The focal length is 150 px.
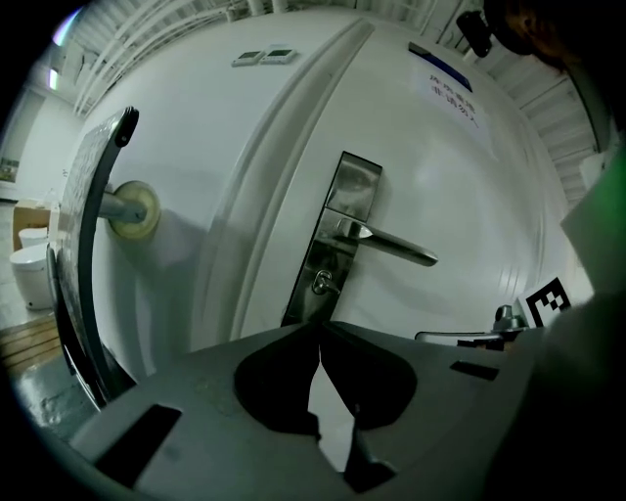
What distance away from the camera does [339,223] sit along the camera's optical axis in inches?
7.81

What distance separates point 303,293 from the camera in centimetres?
20.6

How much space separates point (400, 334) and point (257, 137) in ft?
1.42

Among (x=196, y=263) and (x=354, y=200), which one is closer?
(x=354, y=200)

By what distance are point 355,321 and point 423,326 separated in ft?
0.45

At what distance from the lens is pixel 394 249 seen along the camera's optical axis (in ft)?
0.50

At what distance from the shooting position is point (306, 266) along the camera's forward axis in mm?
204

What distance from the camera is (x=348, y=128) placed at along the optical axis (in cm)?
20.8

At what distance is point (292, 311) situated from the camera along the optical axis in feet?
0.68

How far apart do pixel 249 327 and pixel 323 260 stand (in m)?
0.16

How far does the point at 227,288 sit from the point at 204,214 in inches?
5.48

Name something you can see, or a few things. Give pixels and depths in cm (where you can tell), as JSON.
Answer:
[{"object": "paper notice", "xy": [446, 93]}, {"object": "key", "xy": [319, 283], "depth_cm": 20.5}, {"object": "steel lock plate", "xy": [339, 210], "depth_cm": 20.2}, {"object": "lever handle", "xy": [391, 244], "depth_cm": 14.9}]

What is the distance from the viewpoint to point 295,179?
208 millimetres

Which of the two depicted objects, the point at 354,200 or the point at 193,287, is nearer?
the point at 354,200

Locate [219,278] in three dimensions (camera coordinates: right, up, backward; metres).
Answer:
(-0.161, -0.048, -0.221)

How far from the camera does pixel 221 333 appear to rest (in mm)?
221

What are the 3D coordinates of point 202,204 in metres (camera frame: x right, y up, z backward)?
(-0.208, 0.083, -0.229)
